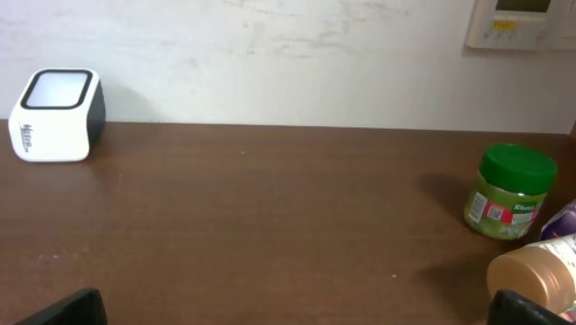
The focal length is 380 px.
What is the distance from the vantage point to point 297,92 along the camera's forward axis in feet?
1.99

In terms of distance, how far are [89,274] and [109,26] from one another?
375mm

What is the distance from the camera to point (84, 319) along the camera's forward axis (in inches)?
3.41

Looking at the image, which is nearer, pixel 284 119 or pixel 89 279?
pixel 89 279

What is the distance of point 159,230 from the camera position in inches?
14.86

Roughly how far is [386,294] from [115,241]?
25.4 centimetres

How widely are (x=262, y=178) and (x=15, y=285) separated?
0.27 metres

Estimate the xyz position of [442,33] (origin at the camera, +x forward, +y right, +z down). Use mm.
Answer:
(574, 234, -196)

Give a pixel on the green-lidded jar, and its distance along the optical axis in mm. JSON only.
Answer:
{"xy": [508, 189], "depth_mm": 356}

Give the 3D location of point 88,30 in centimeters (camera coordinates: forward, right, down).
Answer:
(54.7, -28.6, -18.8)

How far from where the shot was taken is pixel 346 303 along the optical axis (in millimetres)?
307

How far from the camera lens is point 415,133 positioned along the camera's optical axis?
63.1 centimetres

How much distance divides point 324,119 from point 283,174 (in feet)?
0.59

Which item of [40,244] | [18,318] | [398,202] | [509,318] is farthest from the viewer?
[398,202]

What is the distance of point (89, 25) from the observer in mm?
543

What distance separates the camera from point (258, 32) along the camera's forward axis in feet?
1.84

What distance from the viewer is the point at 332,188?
1.517 ft

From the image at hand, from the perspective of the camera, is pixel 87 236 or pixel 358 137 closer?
pixel 87 236
